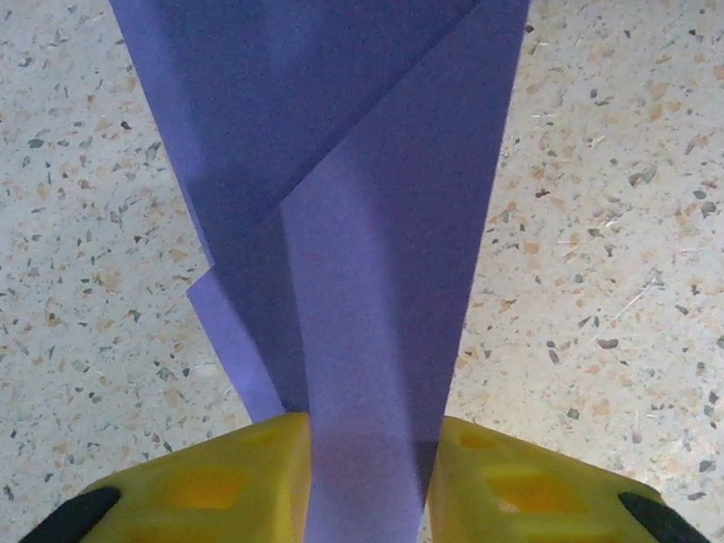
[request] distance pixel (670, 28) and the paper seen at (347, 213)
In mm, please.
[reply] Just about 87mm.
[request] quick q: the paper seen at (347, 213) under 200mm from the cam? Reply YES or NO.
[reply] YES.
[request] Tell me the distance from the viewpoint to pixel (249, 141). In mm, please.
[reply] It's about 118mm away.
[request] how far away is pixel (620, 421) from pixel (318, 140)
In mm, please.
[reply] About 90mm.
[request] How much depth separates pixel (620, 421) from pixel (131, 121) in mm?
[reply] by 30mm
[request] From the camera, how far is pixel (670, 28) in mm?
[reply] It's roughly 110mm from the lens.
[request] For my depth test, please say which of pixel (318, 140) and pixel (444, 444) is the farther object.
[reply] Pixel (318, 140), I'd say.
